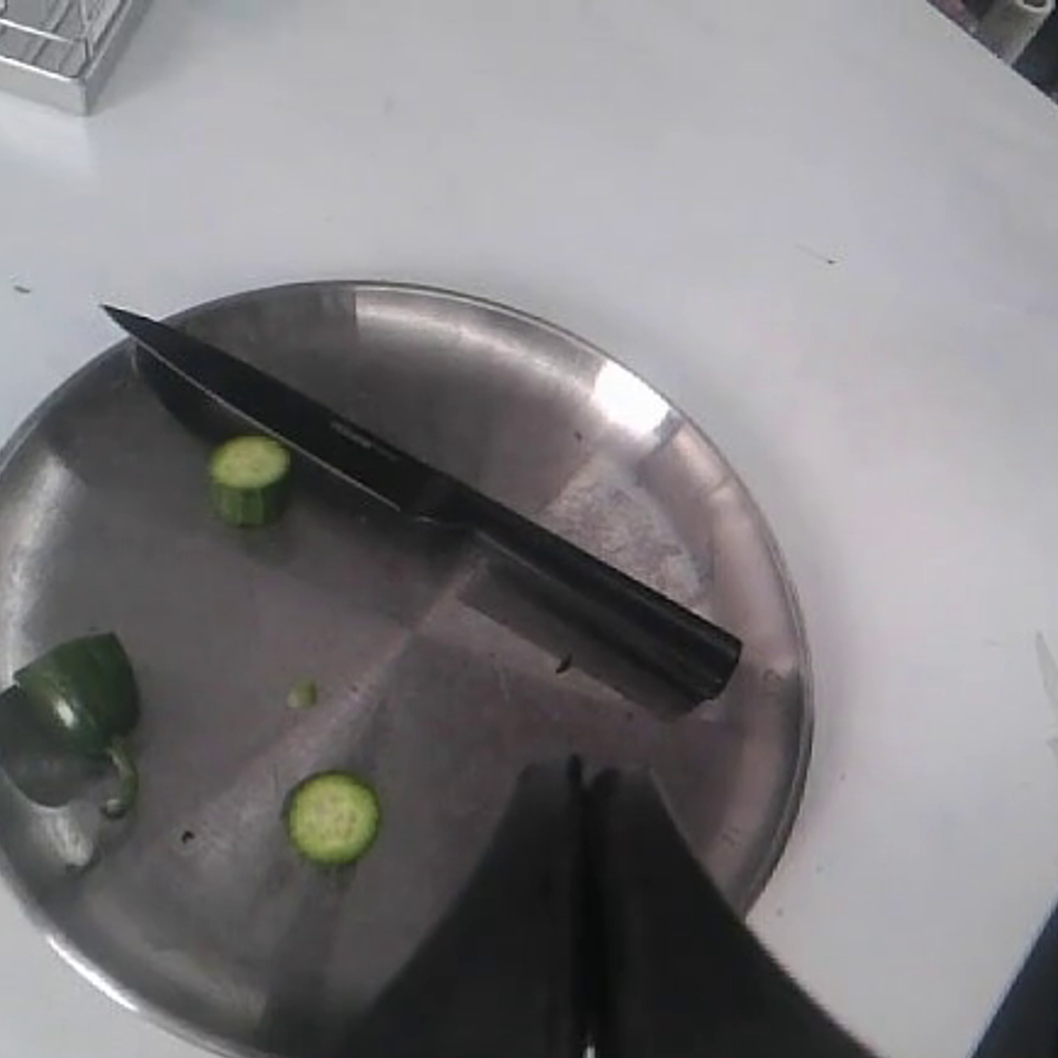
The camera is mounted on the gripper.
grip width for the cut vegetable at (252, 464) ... 2.4 cm
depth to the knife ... 39.6 cm
